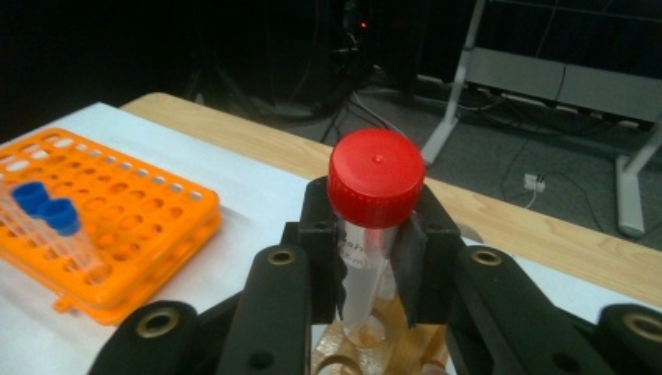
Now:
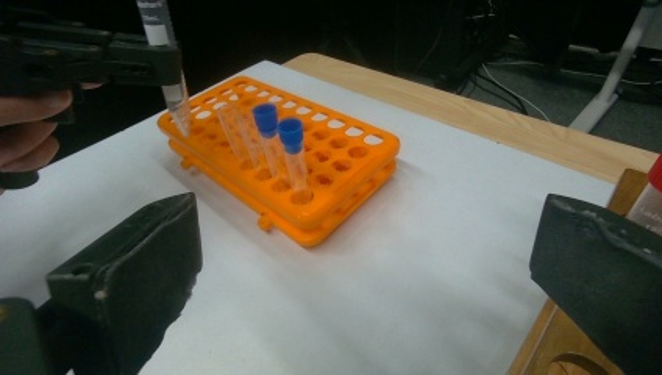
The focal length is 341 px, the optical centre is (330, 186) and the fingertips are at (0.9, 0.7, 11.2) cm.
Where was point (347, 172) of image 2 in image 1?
[158, 236]
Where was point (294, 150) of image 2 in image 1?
[67, 233]
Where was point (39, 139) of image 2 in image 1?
out of view
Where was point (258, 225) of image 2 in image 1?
[55, 309]
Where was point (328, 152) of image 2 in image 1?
[142, 214]
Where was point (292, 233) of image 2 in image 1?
[95, 313]
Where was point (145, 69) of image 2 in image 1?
out of view
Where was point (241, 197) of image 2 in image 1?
[35, 277]
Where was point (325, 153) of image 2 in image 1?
[138, 216]
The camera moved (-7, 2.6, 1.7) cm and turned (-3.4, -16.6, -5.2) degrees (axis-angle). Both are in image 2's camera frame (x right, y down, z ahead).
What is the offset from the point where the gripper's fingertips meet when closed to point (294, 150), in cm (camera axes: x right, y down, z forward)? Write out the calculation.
Match in image 1: (67, 233)
Lens distortion: small
With the camera's turn undone = (67, 233) rotated by (3.4, 16.6, 5.2) degrees = (198, 191)
Shift in x = 198 - 294 = -96 px
Pixels from centre = 198 - 330 = -132 px
Depth = (focal length × move right - pixels from centre × move ahead) / shift = (341 × (-7) - (-132) × 1.7) / (-96) = (-2387 - (-224.4)) / (-96) = -2162.6 / (-96) = 22.5 cm
Right of the camera = (x - centre x) × depth / focal length = (294 - 330) × 22.5 / 341 = -2.4 cm
Down from the camera = (y - centre y) × depth / focal length = (150 - 186) × 22.5 / 341 = -2.4 cm
From the fingertips = (right, down, depth) - fingertips = (-2.4, -2.4, 22.5) - (0.9, 0.7, 11.2) = (-3.3, -3.1, 11.3) cm
Is that point where the fingertips would close? no
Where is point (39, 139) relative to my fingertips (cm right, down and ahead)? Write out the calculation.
Match in image 1: out of view, so can't triangulate
Depth by eye ≈ 21.9 cm
Right of the camera ≈ -18.9 cm
Down from the camera ≈ -3.1 cm
From the fingertips = (right, down, depth) - fingertips = (-18.9, -3.1, 21.9) - (0.9, 0.7, 11.2) = (-19.8, -3.8, 10.7) cm
Is that point where the fingertips would close? no
